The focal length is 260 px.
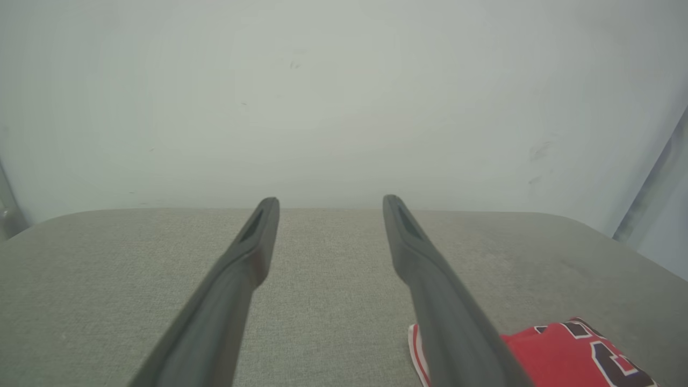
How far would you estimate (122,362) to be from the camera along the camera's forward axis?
0.207 metres

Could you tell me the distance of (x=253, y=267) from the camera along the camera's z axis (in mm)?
78

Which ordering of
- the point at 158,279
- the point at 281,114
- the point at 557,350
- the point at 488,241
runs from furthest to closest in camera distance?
the point at 281,114, the point at 488,241, the point at 158,279, the point at 557,350

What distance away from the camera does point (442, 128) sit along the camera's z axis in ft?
2.269

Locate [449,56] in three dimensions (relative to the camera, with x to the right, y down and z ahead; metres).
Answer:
(0.254, -0.307, 0.621)

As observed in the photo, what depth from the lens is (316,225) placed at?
440 millimetres

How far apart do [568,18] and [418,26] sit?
0.406 meters

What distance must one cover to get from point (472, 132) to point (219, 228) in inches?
25.84

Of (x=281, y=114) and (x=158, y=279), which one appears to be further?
(x=281, y=114)

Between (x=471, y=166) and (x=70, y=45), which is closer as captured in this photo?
(x=70, y=45)

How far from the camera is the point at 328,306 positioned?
284 millimetres

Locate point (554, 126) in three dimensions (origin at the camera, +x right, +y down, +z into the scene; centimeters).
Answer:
(61.6, -17.4, 75.1)

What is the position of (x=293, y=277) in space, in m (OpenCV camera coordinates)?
(-0.059, 0.110, 0.317)

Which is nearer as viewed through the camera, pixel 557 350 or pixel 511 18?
pixel 557 350

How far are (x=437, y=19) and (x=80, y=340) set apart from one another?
30.31 inches

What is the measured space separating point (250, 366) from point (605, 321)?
40.7 centimetres

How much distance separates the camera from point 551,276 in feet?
1.218

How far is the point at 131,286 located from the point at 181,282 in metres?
0.051

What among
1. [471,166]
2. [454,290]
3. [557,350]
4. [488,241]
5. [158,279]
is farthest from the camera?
[471,166]

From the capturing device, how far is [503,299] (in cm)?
31.8

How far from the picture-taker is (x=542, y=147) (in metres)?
0.773

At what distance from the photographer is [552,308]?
0.313 metres

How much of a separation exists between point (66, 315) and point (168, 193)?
45.4 centimetres
